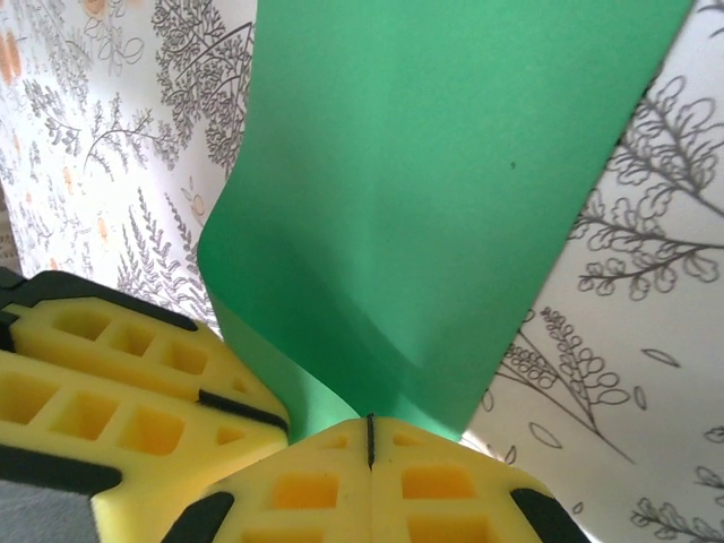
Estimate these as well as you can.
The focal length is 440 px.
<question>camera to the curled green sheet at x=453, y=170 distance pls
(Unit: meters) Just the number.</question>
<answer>0.084</answer>
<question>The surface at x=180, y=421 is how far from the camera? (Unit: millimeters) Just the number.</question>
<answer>86</answer>
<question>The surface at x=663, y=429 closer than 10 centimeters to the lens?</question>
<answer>yep</answer>
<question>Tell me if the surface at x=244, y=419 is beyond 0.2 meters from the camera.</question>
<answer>nope</answer>
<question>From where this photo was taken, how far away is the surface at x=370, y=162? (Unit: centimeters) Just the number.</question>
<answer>9.8</answer>
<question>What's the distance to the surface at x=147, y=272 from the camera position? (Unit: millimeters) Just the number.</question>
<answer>214</answer>
